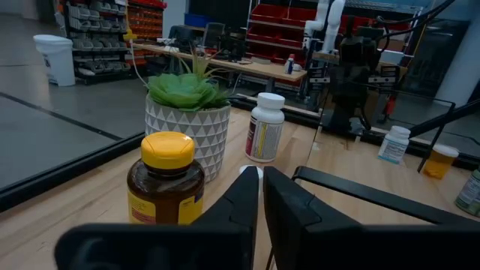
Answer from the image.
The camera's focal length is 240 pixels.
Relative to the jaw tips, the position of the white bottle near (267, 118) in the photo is higher.
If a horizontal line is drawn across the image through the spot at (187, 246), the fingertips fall above it.
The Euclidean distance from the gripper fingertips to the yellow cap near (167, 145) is 12.5 cm.
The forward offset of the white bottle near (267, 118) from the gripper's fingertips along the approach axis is 34.3 cm.
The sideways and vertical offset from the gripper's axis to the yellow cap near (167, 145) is 7.4 cm left and 2.3 cm down.
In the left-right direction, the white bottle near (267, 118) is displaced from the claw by 3.7 cm right.
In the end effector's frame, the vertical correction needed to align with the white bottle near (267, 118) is 6.7 cm down.
